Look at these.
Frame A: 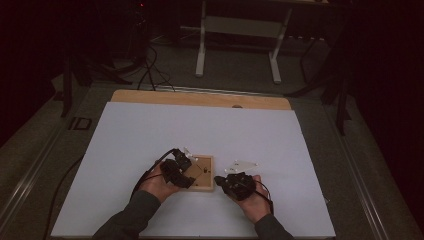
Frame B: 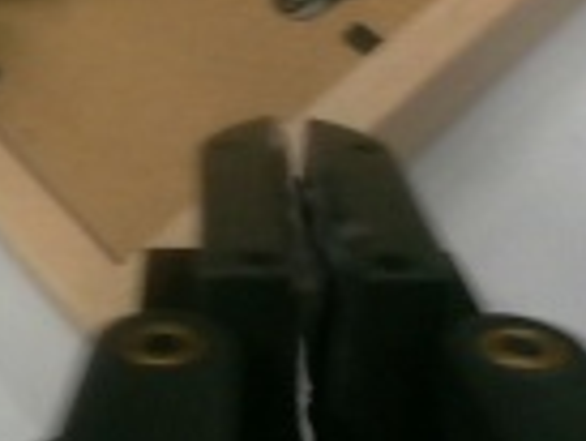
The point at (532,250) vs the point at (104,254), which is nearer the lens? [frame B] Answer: the point at (104,254)
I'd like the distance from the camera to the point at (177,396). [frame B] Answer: 2.5 inches
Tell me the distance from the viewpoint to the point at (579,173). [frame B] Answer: 6.5 inches
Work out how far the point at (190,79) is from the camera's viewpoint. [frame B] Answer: 5.6 inches
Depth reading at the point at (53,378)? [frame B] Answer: 5.8 inches
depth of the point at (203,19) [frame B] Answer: 5.8 inches
